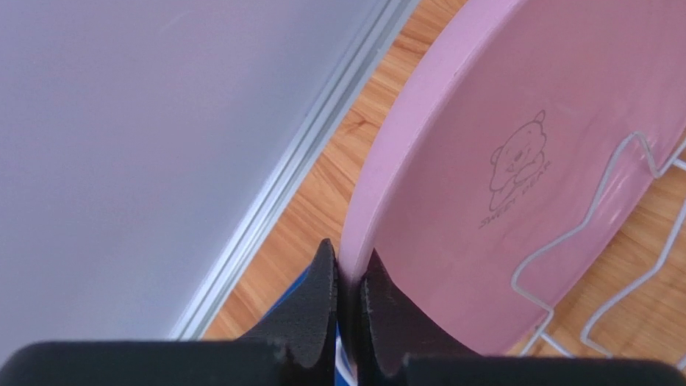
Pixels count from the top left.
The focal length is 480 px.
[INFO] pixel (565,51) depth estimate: 5.6 inches.
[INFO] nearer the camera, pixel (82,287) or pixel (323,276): Pixel (323,276).
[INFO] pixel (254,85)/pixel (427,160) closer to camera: Pixel (427,160).
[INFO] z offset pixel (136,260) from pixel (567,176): 8.1 inches.
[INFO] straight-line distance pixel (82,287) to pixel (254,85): 8.2 inches.
